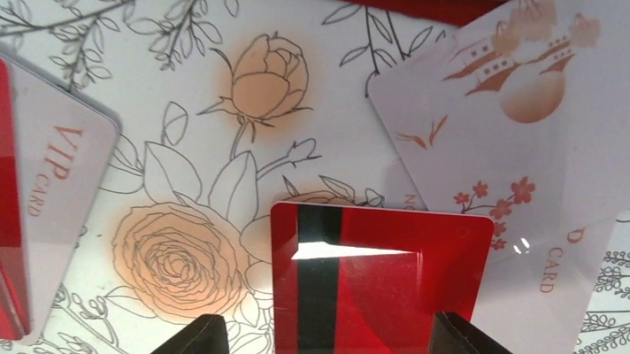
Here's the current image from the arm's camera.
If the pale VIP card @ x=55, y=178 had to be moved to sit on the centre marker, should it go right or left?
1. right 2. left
1. right
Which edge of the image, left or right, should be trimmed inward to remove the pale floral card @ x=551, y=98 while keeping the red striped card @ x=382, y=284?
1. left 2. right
2. right
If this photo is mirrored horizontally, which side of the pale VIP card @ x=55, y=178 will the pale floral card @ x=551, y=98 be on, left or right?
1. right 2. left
2. left
